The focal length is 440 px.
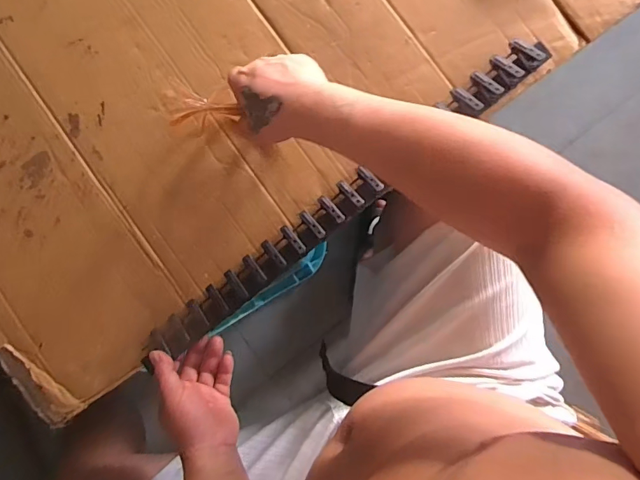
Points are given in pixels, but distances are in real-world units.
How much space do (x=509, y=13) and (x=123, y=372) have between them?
610 mm

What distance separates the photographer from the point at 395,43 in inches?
20.40

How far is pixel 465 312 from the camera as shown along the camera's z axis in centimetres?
52.5

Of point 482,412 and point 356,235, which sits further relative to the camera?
point 356,235

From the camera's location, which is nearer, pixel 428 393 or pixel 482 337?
pixel 428 393

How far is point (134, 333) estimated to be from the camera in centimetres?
49.2

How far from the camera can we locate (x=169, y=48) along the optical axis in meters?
0.524

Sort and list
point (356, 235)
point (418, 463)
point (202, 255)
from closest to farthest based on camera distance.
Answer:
point (418, 463) < point (202, 255) < point (356, 235)

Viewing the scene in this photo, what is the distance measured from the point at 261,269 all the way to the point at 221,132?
171mm

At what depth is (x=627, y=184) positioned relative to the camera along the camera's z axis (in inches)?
36.11

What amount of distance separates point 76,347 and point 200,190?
0.762 ft

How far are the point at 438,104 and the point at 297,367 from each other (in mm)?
644

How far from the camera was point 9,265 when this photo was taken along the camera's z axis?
0.499 m

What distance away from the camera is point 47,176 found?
51.1 cm

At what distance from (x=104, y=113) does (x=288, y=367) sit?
633 millimetres

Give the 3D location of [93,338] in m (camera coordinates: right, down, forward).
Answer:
(-0.262, 0.114, 0.494)

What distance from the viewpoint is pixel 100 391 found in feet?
1.641

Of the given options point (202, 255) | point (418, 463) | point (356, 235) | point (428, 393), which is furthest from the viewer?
point (356, 235)

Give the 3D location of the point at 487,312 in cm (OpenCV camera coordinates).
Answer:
(19.2, 8.3, 51.9)

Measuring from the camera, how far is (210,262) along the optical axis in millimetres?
507

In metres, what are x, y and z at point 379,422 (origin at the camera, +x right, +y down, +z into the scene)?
(0.057, 0.178, 0.433)

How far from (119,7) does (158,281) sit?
338 mm
